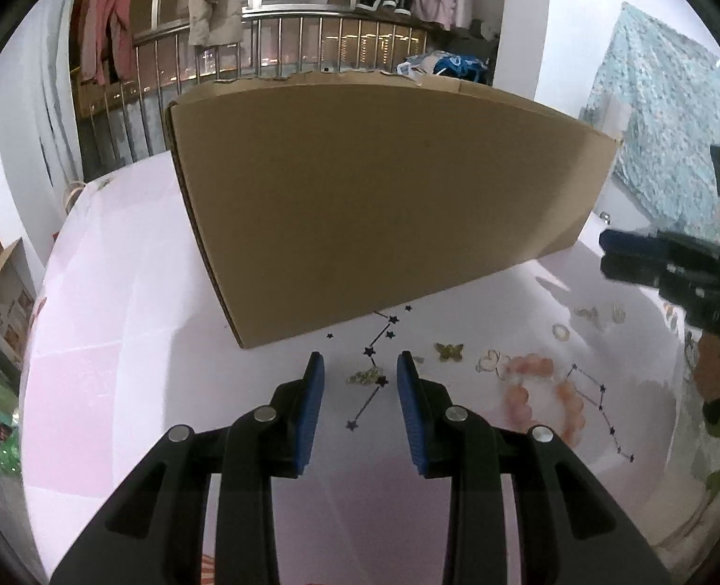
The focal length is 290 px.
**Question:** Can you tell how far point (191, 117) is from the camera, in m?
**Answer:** 0.06 metres.

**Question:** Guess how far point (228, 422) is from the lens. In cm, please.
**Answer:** 11 centimetres.

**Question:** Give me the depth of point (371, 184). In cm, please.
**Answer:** 10 centimetres.

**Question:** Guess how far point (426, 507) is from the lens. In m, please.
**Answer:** 0.09 metres.

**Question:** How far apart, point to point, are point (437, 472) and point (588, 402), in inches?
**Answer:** 5 inches.

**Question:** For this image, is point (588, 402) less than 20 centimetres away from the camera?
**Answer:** Yes.

